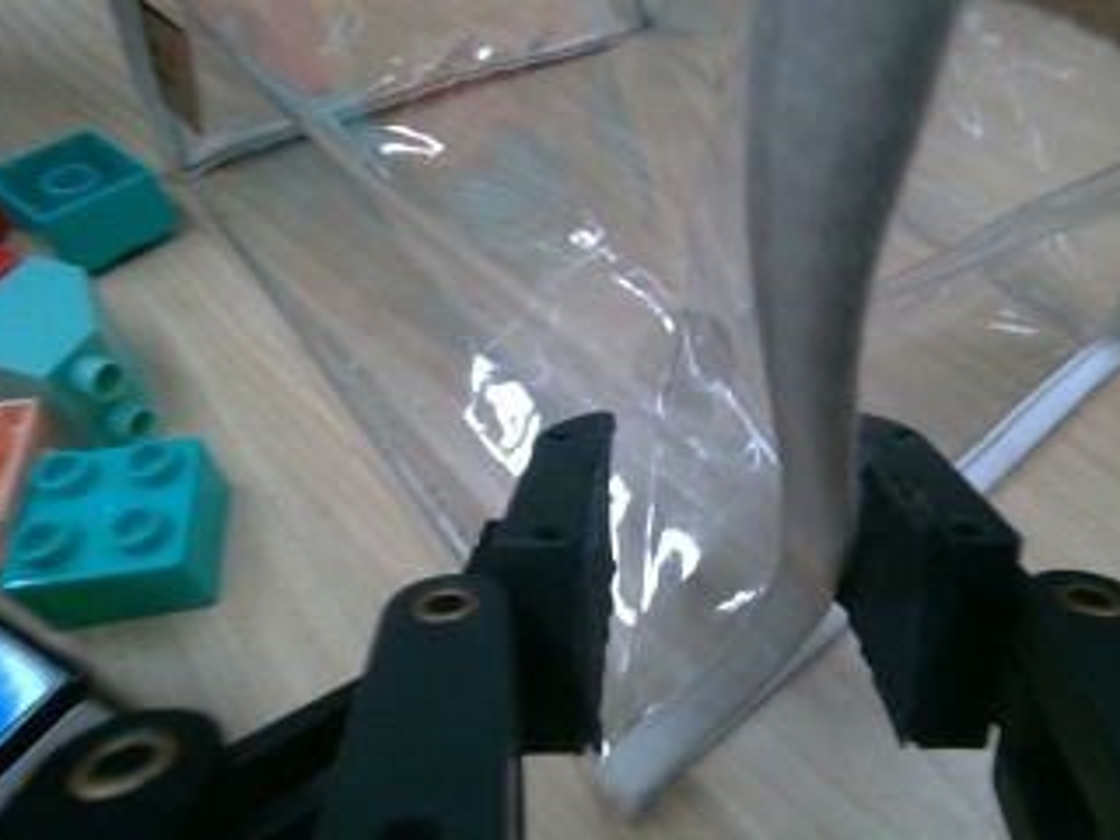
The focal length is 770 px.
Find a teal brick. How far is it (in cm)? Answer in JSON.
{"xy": [117, 533], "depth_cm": 14.6}
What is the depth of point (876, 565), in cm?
8.3
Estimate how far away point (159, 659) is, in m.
0.153
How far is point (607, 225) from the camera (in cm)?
24.9
